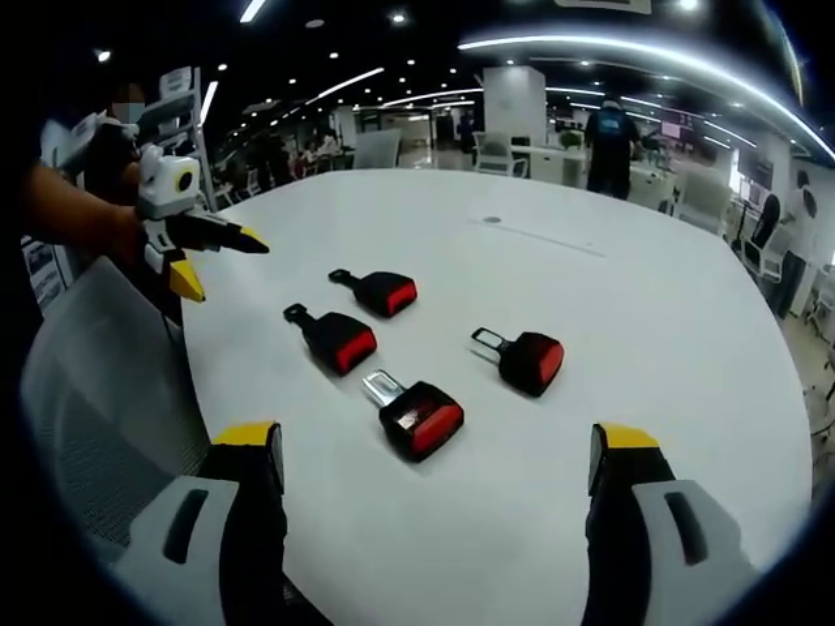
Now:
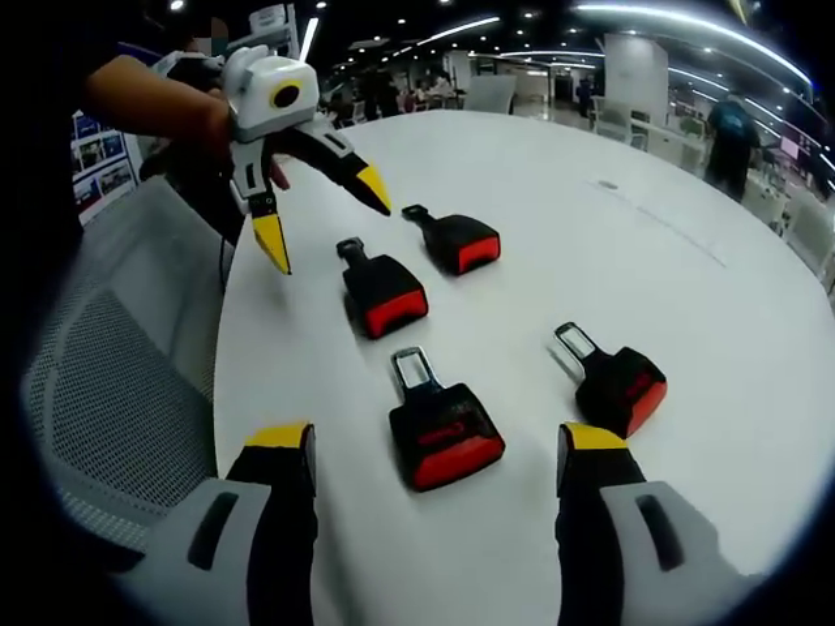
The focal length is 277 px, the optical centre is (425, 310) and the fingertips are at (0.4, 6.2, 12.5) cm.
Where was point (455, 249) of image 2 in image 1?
[383, 298]
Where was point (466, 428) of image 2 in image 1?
[434, 403]
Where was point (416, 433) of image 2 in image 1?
[400, 420]
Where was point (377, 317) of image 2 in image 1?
[343, 357]
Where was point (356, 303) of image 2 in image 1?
[320, 352]
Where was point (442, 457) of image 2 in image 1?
[424, 427]
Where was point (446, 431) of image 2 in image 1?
[422, 409]
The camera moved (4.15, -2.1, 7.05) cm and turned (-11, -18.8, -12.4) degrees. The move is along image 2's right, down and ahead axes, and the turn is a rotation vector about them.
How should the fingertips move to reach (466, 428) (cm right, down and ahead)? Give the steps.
In image 1: (434, 403)
Lens distortion: small
Without the rotation = (434, 403) rotated by (11, 18.8, 12.4) degrees = (511, 360)
Shift in y = 360 − 428 = -68 px
Pixels from centre = 360 − 310 = 50 px
Depth = (focal length × move down − pixels from centre × move ahead) / shift = (277 × (-2.1) − 50 × 7.05) / (-68) = (-581.7 − 352.5) / (-68) = -934.2 / (-68) = 13.7 cm
Right of the camera ≈ 2.2 cm
Down from the camera ≈ 6.3 cm
Offset = (right, down, depth) − fingertips = (2.2, 6.3, 13.7) − (0.4, 6.2, 12.5) = (1.8, 0.1, 1.2) cm
Is that point where the fingertips would close? maybe
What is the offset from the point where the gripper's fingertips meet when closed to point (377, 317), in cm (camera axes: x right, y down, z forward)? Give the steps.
In image 1: (343, 357)
Lens distortion: small
Without the rotation = (343, 357) rotated by (11, 18.8, 12.4) degrees = (434, 294)
Shift in x = 434 − 377 = 57 px
Pixels from centre = 434 − 425 = 9 px
Depth = (focal length × move right − pixels from centre × move ahead) / shift = (277 × 4.15 − 9 × 7.05) / 57 = (1149.55 − 63.45) / 57 = 1086.1 / 57 = 19.1 cm
Right of the camera = (x − centre x) × depth / focal length = (377 − 425) × 19.1 / 277 = -3.3 cm
Down from the camera = (y − centre y) × depth / focal length = (317 − 310) × 19.1 / 277 = 0.5 cm
Offset = (right, down, depth) − fingertips = (-3.3, 0.5, 19.1) − (0.4, 6.2, 12.5) = (-3.7, -5.7, 6.6) cm
Is that point where the fingertips would close? no
